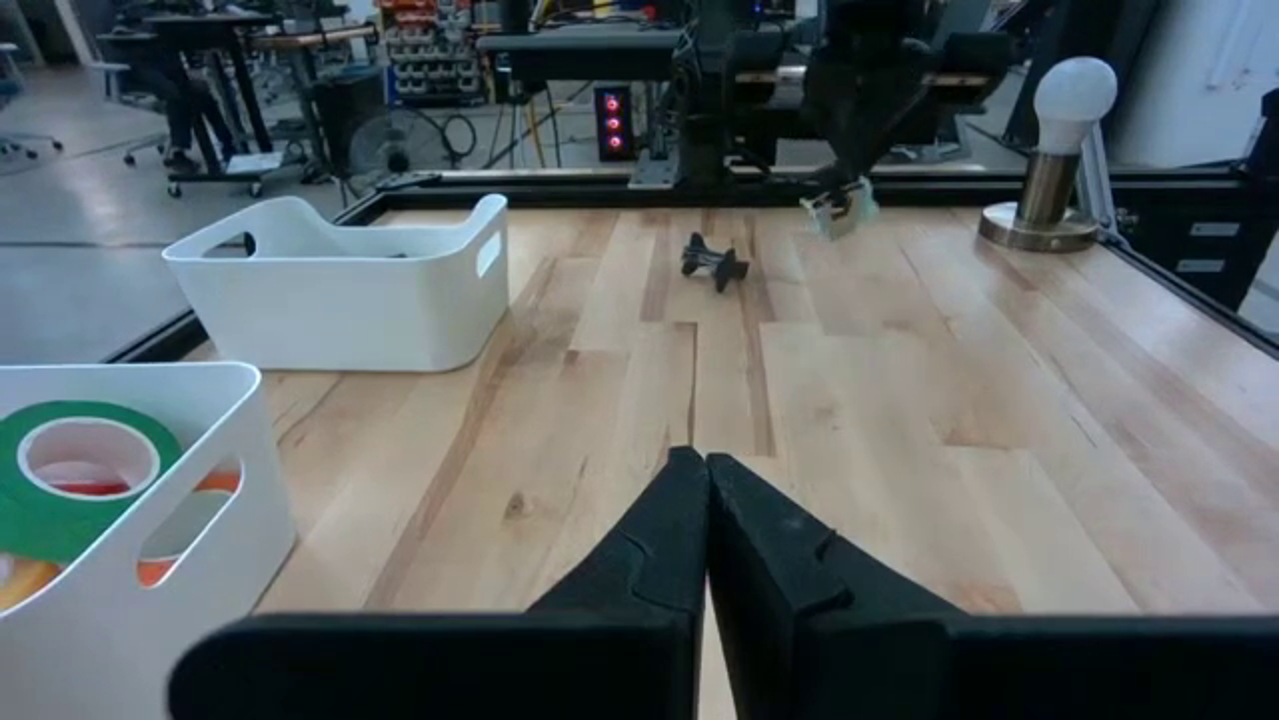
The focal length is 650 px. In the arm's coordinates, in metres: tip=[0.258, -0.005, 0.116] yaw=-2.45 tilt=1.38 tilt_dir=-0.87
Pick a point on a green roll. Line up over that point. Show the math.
Green roll: pixel (54, 523)
Where the gripper would land: below the picture
Offset right in the picture: about -0.240 m
Offset up in the picture: about 0.095 m
Picture right, in the arm's axes = (cos(yaw), sin(yaw)) = (cos(-2.45), sin(-2.45)) = (-0.770, -0.638)
Picture up, in the arm's axes = (-sin(yaw), cos(yaw)) = (0.638, -0.770)
Move = offset right * picture right + offset up * picture up = -0.240 * (-0.770, -0.638) + 0.095 * (0.638, -0.770) = (0.245, 0.080) m
New position = tip + move = (0.258, -0.005) + (0.245, 0.080) = (0.503, 0.075) m
Distance to move = sqrt(0.245^2 + 0.080^2) = 0.258 m
Already lined up (within 0.02 m)? 0.258 >= 0.02, so no
